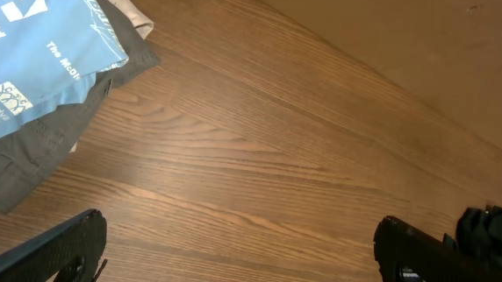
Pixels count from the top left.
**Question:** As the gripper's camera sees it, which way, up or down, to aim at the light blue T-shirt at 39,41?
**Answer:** up

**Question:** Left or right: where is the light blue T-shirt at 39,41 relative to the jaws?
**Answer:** left

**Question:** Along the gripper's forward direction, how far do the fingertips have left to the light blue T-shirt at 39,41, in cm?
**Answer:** 22.4

